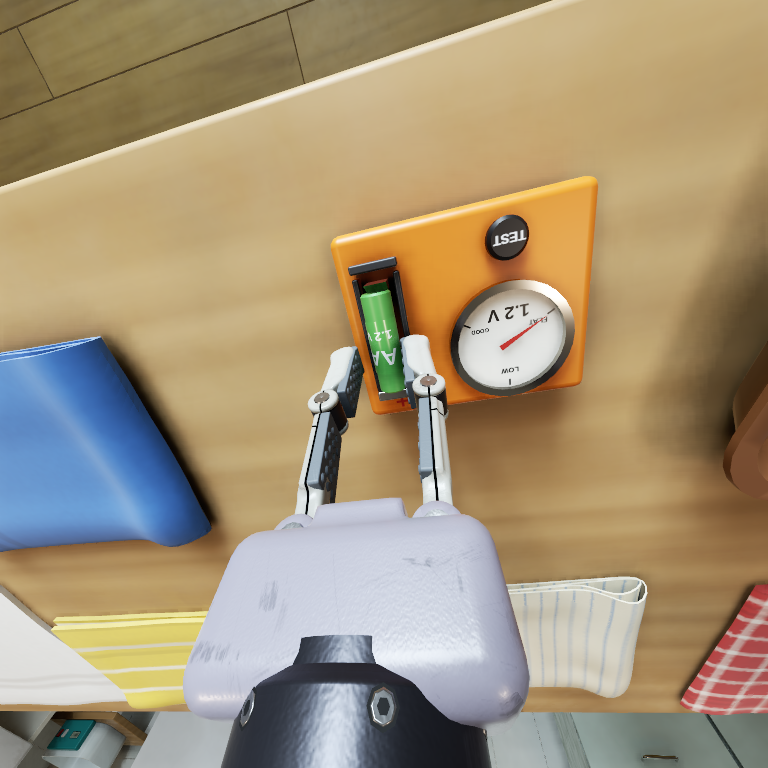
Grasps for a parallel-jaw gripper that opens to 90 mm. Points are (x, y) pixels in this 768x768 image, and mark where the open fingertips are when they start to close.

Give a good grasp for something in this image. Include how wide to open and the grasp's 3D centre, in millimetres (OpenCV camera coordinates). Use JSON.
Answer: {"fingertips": [[450, 392], [579, 275]], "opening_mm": 82, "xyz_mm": [64, -23, 147]}

